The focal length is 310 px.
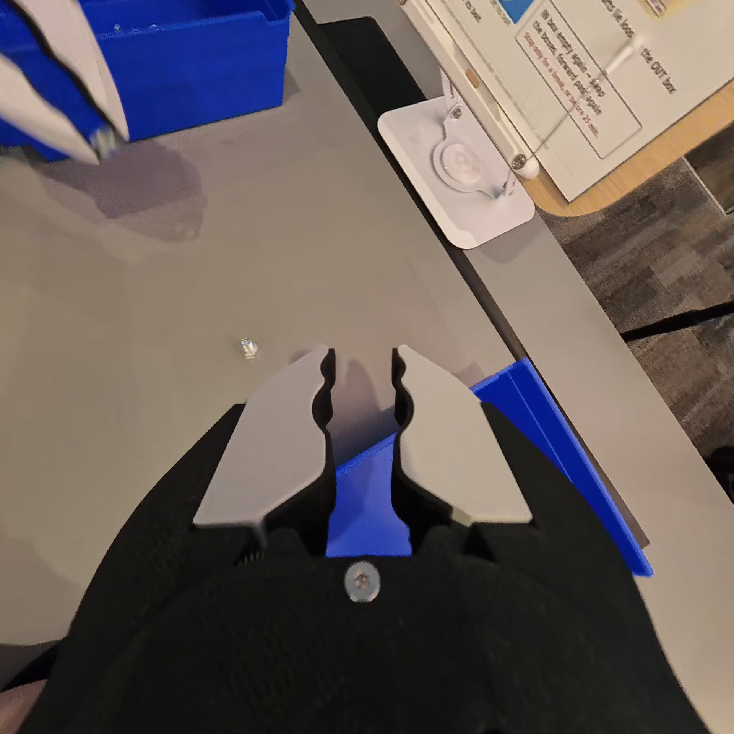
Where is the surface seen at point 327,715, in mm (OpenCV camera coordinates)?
(-5, 43, 38)

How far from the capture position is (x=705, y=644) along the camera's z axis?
37.6 cm

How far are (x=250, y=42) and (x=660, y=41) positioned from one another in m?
0.35

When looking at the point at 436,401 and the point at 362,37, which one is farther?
the point at 362,37

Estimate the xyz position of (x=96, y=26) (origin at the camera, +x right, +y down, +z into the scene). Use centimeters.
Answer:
(-30.9, -38.9, 35.2)

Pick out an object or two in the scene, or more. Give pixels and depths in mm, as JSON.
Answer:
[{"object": "blue bin", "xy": [190, 67], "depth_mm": 300}, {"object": "grey table", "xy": [278, 254], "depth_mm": 353}, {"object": "small bolt", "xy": [249, 348], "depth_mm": 308}]

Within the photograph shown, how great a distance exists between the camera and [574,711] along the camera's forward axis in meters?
0.04

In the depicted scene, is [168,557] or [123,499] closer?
[168,557]

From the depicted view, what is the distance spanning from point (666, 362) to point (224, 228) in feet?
6.27

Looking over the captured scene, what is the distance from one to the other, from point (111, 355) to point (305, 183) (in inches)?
11.27

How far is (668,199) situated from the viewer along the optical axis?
1.73 meters

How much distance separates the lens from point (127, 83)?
0.29 meters

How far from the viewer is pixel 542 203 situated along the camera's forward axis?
0.29m

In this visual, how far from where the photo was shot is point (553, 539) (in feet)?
0.20

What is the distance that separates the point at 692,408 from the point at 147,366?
2050mm

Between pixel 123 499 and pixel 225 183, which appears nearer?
pixel 123 499

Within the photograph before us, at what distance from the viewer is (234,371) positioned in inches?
12.45

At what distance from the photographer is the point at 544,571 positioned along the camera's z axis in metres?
0.06
